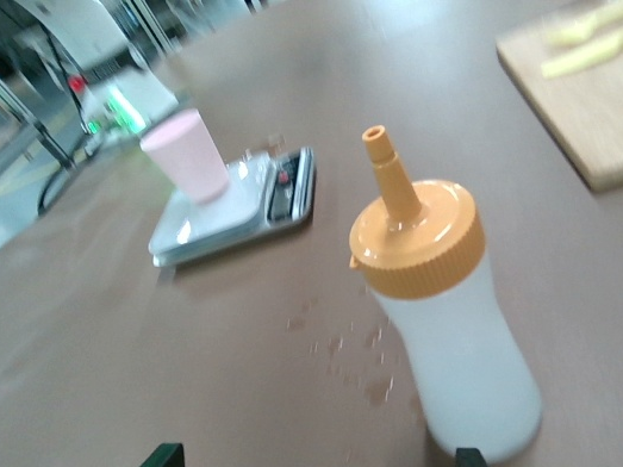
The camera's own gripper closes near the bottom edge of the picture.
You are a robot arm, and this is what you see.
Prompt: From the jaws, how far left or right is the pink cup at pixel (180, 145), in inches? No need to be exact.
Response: 7 in left

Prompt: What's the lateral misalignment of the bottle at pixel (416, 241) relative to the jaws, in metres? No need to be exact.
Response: 0.03 m right

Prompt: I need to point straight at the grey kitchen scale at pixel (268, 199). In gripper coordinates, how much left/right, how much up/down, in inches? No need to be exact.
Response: 3 in left and 5 in up

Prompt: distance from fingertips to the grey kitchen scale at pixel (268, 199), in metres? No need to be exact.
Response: 0.41 m

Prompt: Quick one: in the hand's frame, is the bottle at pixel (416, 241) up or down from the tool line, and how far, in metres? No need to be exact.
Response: 0.08 m up

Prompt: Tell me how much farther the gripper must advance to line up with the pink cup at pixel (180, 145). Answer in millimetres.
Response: 357 mm

